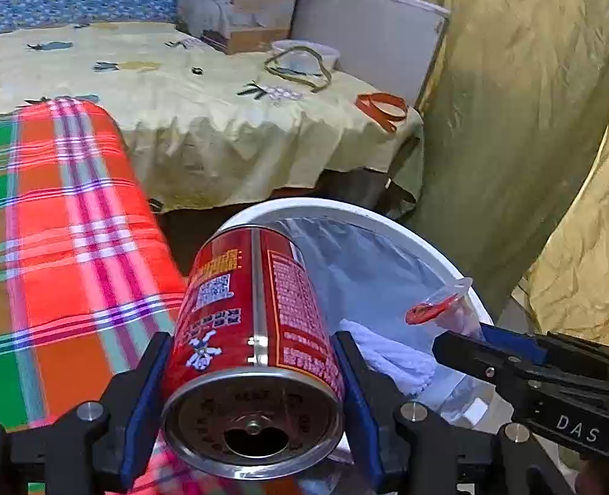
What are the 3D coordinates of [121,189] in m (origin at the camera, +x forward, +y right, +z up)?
(0.280, -0.153, 0.049)

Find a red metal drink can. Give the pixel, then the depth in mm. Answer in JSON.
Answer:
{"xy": [255, 341], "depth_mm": 86}

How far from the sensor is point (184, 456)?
8.8 centimetres

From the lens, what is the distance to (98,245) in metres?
0.228

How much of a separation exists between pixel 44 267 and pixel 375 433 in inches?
8.79

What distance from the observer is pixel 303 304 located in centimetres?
10.8

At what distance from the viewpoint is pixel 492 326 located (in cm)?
20.5

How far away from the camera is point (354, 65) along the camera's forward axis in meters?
1.181

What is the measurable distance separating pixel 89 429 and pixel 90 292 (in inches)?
6.36

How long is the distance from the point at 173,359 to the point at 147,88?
732mm

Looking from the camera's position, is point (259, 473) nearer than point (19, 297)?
Yes

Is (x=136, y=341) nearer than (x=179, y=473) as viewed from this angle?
No

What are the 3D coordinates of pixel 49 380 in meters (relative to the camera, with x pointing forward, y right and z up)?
(0.148, -0.129, -0.071)

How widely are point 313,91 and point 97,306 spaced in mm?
871

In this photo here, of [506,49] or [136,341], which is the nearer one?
[136,341]

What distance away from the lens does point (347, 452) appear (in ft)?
0.564

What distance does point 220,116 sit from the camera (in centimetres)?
65.4

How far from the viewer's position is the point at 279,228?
12.94 inches
